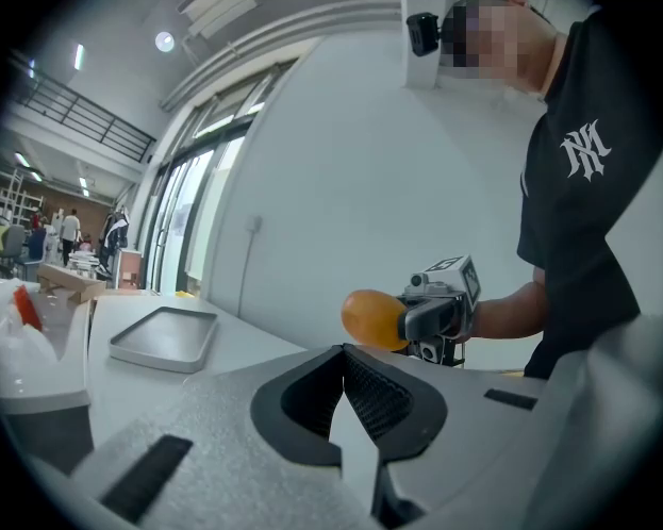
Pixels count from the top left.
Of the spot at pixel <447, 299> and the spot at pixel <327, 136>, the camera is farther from the spot at pixel <327, 136>.
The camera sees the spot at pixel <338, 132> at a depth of 80.4cm.
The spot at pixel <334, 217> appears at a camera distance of 75.0cm.
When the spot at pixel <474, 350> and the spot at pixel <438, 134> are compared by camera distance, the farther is the spot at pixel <438, 134>.
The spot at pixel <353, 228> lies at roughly 72.1cm from the camera.
